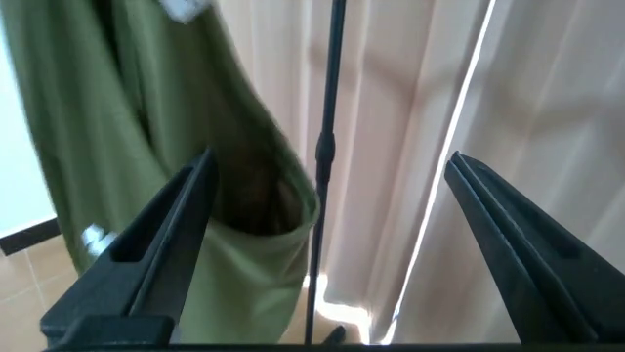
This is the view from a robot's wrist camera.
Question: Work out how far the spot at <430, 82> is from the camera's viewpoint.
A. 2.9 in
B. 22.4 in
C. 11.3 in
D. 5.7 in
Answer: B.

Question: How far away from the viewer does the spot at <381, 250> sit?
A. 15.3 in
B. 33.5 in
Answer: B.

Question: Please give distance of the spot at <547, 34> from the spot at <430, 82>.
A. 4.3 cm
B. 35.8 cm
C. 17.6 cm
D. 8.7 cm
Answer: C.

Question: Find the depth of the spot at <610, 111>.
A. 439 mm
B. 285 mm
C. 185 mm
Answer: A.

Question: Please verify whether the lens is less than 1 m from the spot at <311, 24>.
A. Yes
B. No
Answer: A.

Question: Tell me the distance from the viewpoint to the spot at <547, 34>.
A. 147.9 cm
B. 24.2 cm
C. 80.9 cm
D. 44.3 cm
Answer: D.

